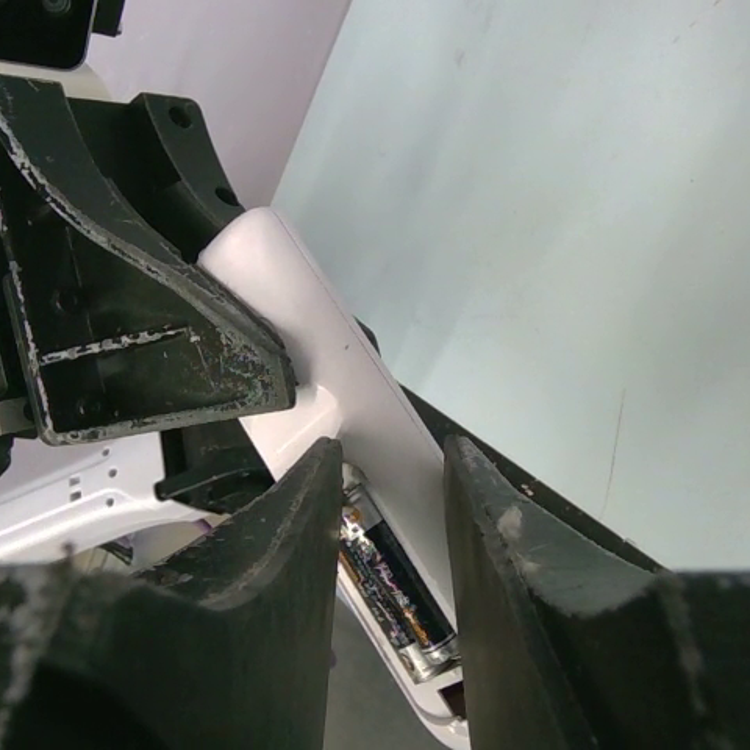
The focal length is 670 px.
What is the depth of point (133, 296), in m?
0.18
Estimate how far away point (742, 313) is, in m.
0.34
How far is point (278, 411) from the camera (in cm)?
16.4
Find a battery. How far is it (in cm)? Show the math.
Location: (374, 561)
Edge pixels: (363, 597), (412, 567)
Size in the image = √((412 - 363)² + (597 - 567)²) = 57 px
Actual size ≈ 1.4 cm
Depth = focal length · actual size / size in the image = 670 · 1.4 / 57 = 16.5 cm
